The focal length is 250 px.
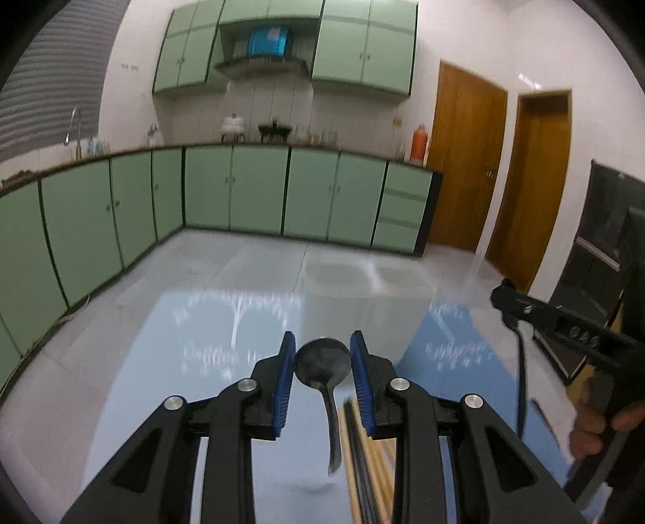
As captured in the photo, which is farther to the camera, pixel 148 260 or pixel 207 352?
pixel 148 260

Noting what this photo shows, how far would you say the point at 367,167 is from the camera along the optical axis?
67.19 inches

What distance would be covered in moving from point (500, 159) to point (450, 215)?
94.7 cm

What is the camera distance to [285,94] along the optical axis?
187.9 centimetres

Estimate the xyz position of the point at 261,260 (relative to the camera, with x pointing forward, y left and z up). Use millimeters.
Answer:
(1650, 417, 90)

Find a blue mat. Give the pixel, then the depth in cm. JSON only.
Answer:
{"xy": [226, 321], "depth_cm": 34.2}

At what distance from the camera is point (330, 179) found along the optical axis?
1.771 m

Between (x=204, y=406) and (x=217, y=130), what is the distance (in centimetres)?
268.4

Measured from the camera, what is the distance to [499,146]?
1926 millimetres

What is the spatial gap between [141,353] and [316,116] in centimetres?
235.0

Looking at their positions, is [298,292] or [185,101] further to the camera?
[185,101]

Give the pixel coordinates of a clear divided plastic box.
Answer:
[362, 279]

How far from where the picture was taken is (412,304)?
257mm

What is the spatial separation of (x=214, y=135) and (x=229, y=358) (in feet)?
8.332

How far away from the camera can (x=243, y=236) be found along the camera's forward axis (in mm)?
2002

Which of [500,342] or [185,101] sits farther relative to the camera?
[185,101]

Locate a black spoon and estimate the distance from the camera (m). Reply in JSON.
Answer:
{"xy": [321, 362], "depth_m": 0.117}

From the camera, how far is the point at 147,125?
5.236ft

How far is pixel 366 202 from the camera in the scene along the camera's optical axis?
1840 mm

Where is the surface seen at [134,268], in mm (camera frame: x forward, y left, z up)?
(1330, 1284, 41)
